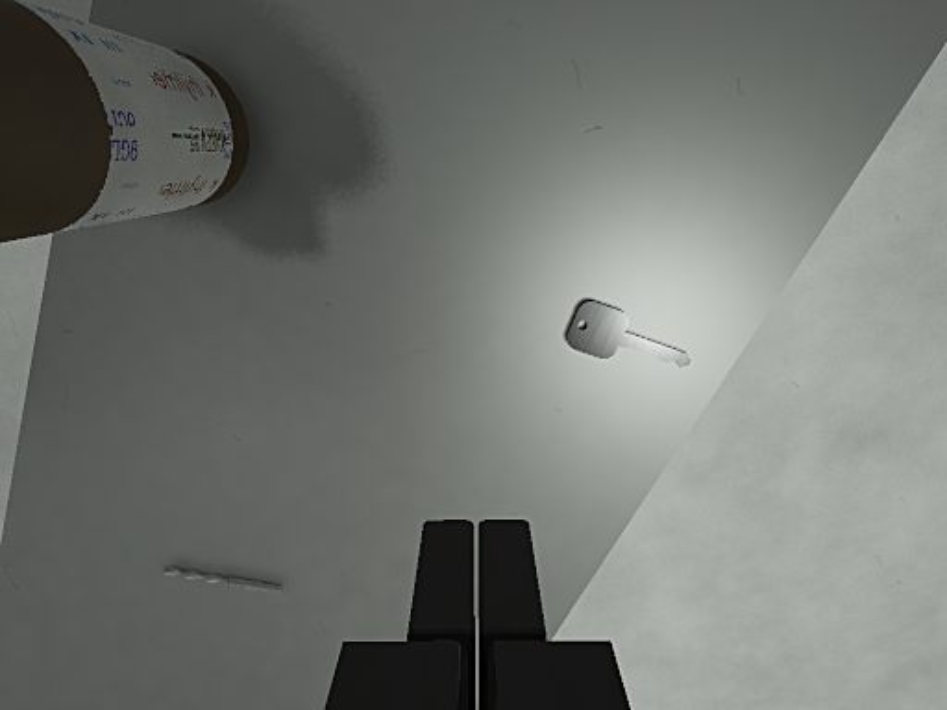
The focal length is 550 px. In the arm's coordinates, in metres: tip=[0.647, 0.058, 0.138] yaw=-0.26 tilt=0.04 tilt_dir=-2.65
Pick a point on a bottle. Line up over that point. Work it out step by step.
Bottle: at (106, 126)
Where the gripper would land: (484, 341)
Offset right in the picture ≈ -0.092 m
Offset up in the picture ≈ 0.085 m
Picture right, in the arm's axes = (cos(yaw), sin(yaw)) = (cos(-0.26), sin(-0.26)) = (0.966, -0.257)
Picture up, in the arm's axes = (-sin(yaw), cos(yaw)) = (0.257, 0.966)
Move = offset right · picture right + offset up · picture up = -0.092 · (0.966, -0.257) + 0.085 · (0.257, 0.966) = (-0.067, 0.106) m
New position = tip + move = (0.647, 0.058) + (-0.067, 0.106) = (0.580, 0.164) m
Length of the move = √((-0.067)² + 0.106²) = 0.125 m
Lined up before the move (within 0.02 m)? 0.125 ≥ 0.02, so no
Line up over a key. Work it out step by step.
Key: at (613, 335)
Where the gripper would land: (484, 341)
Offset right in the picture ≈ 0.055 m
Offset up in the picture ≈ 0.003 m
Picture right, in the arm's axes = (cos(yaw), sin(yaw)) = (cos(-0.26), sin(-0.26)) = (0.966, -0.257)
Picture up, in the arm's axes = (-sin(yaw), cos(yaw)) = (0.257, 0.966)
Move = offset right · picture right + offset up · picture up = 0.055 · (0.966, -0.257) + 0.003 · (0.257, 0.966) = (0.054, -0.011) m
New position = tip + move = (0.647, 0.058) + (0.054, -0.011) = (0.701, 0.047) m
Length of the move = √(0.054² + (-0.011)²) = 0.055 m
Lined up before the move (within 0.02 m)? 0.055 ≥ 0.02, so no
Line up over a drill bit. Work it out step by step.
Drill bit: at (228, 581)
Where the gripper would land: (484, 341)
Offset right in the picture ≈ -0.135 m
Offset up in the picture ≈ -0.132 m
Picture right, in the arm's axes = (cos(yaw), sin(yaw)) = (cos(-0.26), sin(-0.26)) = (0.966, -0.257)
Picture up, in the arm's axes = (-sin(yaw), cos(yaw)) = (0.257, 0.966)
Move = offset right · picture right + offset up · picture up = -0.135 · (0.966, -0.257) + (-0.132) · (0.257, 0.966) = (-0.164, -0.093) m
New position = tip + move = (0.647, 0.058) + (-0.164, -0.093) = (0.483, -0.035) m
Length of the move = √((-0.164)² + (-0.093)²) = 0.189 m
Lined up before the move (within 0.02 m)? 0.189 ≥ 0.02, so no
